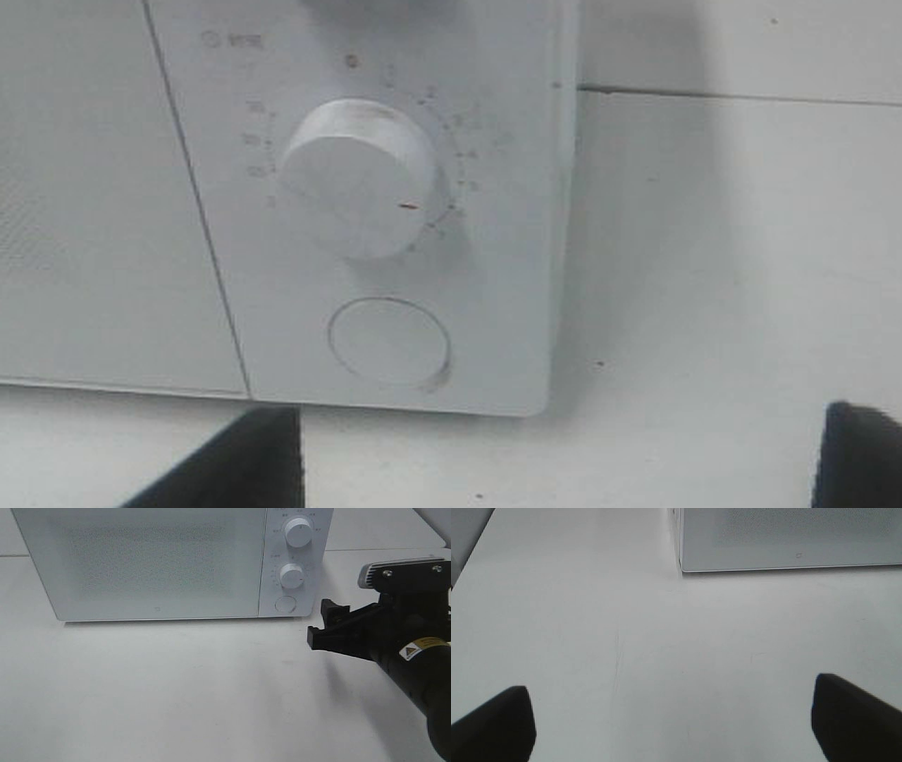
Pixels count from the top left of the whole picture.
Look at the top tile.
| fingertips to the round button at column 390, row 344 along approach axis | 14.2 centimetres |
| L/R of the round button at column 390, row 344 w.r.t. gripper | Left |
